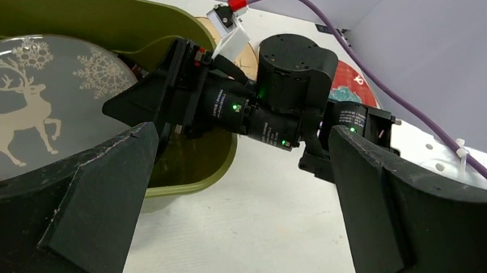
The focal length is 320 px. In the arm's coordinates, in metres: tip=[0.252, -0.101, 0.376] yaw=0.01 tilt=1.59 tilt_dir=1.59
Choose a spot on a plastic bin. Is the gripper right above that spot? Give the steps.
Plastic bin: at (133, 27)
Spot straight below the gripper: (106, 271)
Error right in the picture ~ -0.068 m, after correcting for the viewing angle (in raw pixels, the point is right of the landing spot)
Error up in the picture ~ 0.291 m
Picture right, in the arm's axes = (cos(yaw), sin(yaw)) = (cos(0.01), sin(0.01)) = (1.000, 0.010)
Picture up, in the arm's axes = (-sin(yaw), cos(yaw)) = (-0.010, 1.000)
Move = error right * picture right + error up * picture up = -0.068 * (1.000, 0.010) + 0.291 * (-0.010, 1.000) = (-0.071, 0.290) m
Target = tip + move = (0.252, -0.101) + (-0.071, 0.290) = (0.181, 0.189) m
Length of the move = sqrt((-0.071)**2 + 0.290**2) = 0.299 m
Lined up (within 0.02 m)? 0.299 >= 0.02, so no
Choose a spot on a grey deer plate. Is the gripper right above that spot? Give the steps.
Grey deer plate: at (58, 80)
Spot straight below the gripper: (106, 271)
Error right in the picture ~ -0.132 m
Error up in the picture ~ 0.199 m
Picture right, in the arm's axes = (cos(yaw), sin(yaw)) = (cos(0.01), sin(0.01)) = (1.000, 0.010)
Picture up, in the arm's axes = (-sin(yaw), cos(yaw)) = (-0.010, 1.000)
Move = error right * picture right + error up * picture up = -0.132 * (1.000, 0.010) + 0.199 * (-0.010, 1.000) = (-0.134, 0.198) m
Target = tip + move = (0.252, -0.101) + (-0.134, 0.198) = (0.118, 0.097) m
Length of the move = sqrt((-0.134)**2 + 0.198**2) = 0.239 m
Lined up (within 0.02 m)? 0.239 >= 0.02, so no
